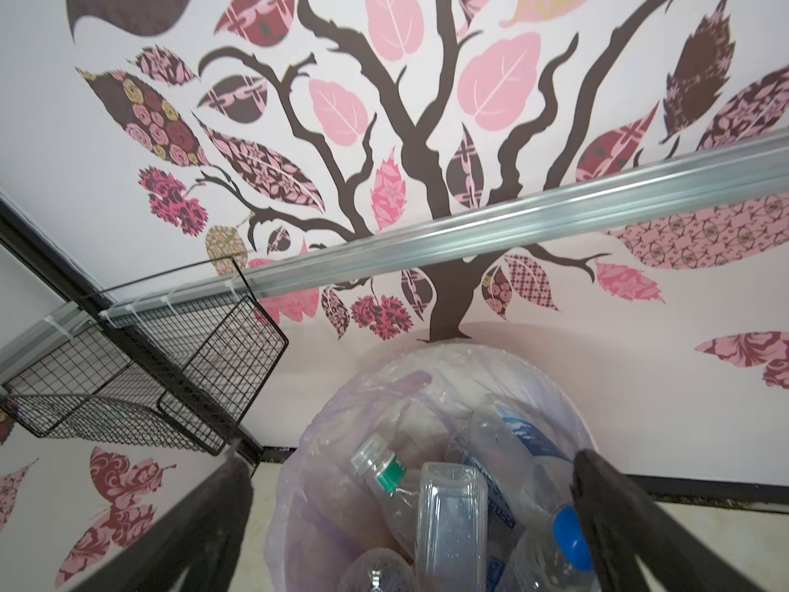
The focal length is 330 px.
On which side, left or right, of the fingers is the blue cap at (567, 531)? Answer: Right
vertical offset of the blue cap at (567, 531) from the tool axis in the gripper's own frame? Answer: Down: 0.155 m
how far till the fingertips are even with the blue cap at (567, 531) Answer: Around 0.066 m
